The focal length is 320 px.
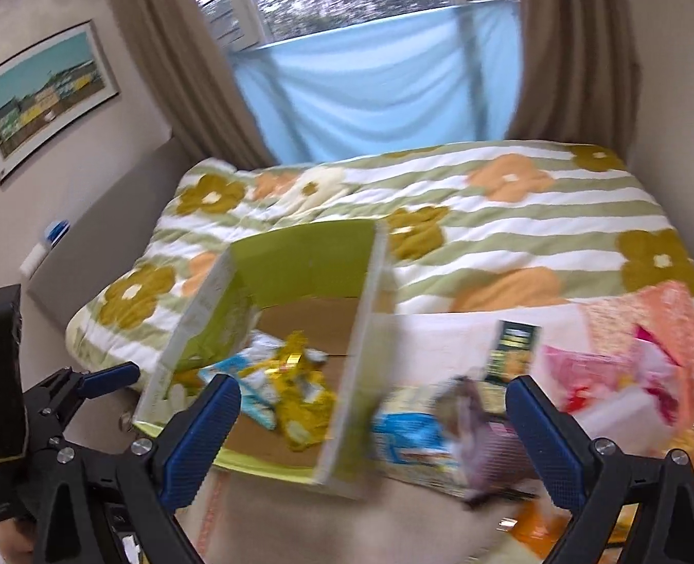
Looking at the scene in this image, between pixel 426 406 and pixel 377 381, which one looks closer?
pixel 426 406

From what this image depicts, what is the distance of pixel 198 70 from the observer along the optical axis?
1099mm

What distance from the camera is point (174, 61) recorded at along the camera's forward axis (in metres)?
1.049

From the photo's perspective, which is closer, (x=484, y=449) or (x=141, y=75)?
(x=484, y=449)

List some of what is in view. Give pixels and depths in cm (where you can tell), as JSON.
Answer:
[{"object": "pink-orange cloth", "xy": [679, 349]}, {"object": "green-striped floral quilt", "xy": [524, 225], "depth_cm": 71.2}, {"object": "gold snack bag", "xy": [303, 401], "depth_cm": 30.2}, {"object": "light blue bag", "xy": [255, 395], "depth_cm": 32.3}]

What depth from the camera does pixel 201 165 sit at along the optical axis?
130.9 cm

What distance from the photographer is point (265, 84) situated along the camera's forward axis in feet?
4.276

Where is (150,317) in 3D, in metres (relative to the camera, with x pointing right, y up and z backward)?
(-0.595, -0.102, -0.816)

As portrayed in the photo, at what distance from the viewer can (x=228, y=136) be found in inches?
53.72

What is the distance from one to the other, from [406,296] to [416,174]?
0.542 m

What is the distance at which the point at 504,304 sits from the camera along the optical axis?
591mm

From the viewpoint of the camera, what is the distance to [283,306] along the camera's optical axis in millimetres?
490

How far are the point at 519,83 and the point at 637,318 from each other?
1.053 metres

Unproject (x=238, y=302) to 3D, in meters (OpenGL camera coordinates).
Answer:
(-0.166, -0.030, -0.464)

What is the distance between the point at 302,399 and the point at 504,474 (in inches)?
8.02

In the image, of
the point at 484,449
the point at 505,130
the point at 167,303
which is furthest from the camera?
the point at 505,130

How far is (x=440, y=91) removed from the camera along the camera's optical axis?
3.886 feet

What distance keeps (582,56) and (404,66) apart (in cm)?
76.9
